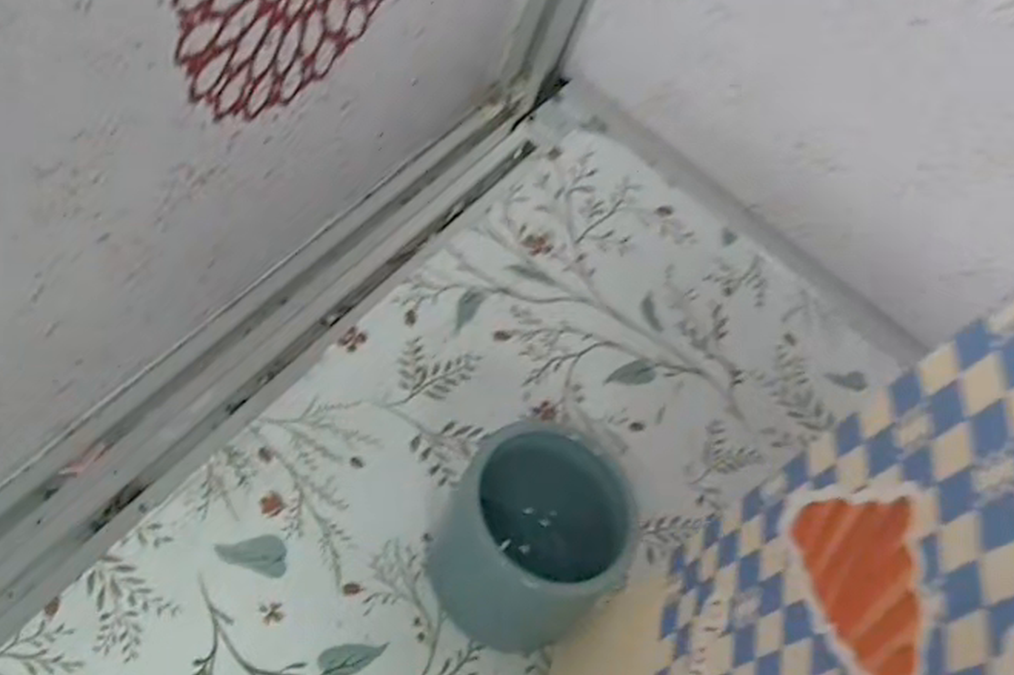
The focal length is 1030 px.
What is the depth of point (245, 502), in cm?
47.9
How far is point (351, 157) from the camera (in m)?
0.590
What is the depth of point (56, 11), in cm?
33.6
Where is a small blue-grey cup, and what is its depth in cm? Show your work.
Location: (533, 592)
Edges: (471, 636), (593, 448)
Span in the image = sqrt((593 - 471)^2 + (636 - 448)^2) = 224 px
Physical span: about 9.4 cm
Depth = focal length * physical span / span in the image = 1030 * 9.4 / 224 = 43.2 cm
